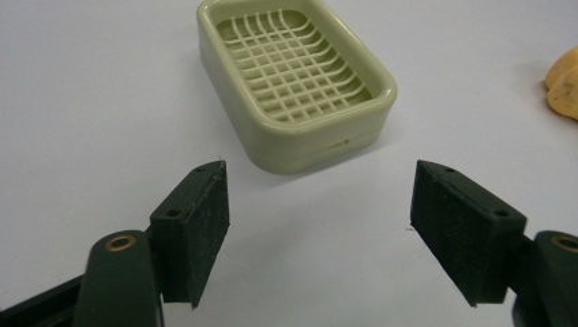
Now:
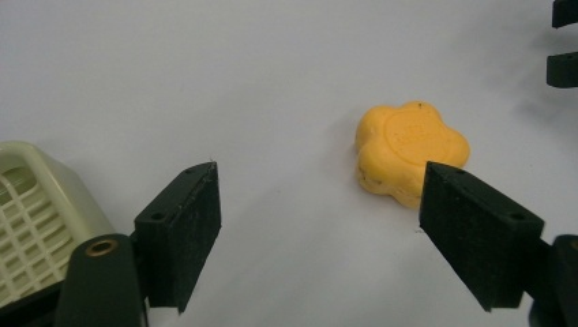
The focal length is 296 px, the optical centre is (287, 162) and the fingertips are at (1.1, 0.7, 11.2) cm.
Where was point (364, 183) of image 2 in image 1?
[561, 101]
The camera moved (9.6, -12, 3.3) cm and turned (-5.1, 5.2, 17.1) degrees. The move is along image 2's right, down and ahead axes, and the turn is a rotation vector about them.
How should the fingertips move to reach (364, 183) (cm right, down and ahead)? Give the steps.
Same point in image 1: (561, 101)
Lens distortion: small
Corrected for the turn = (561, 101) rotated by (5.1, -5.2, -17.1) degrees = (491, 7)
Parallax in y = 7 - 183 = -176 px
Pixels from centre = 7 - 162 = -155 px
Depth = (focal length * move down - pixels from centre * move ahead) / parallax = (296 * (-12) - (-155) * 3.3) / (-176) = (-3552 - (-511.5)) / (-176) = -3040.5 / (-176) = 17.3 cm
Right of the camera = (x - centre x) * depth / focal length = (364 - 287) * 17.3 / 296 = 4.5 cm
Down from the camera = (y - centre y) * depth / focal length = (183 - 162) * 17.3 / 296 = 1.2 cm
From the fingertips = (right, down, depth) - fingertips = (4.5, 1.2, 17.3) - (1.1, 0.7, 11.2) = (3.4, 0.5, 6.1) cm
If I closed now, would that point be between the fingertips? no
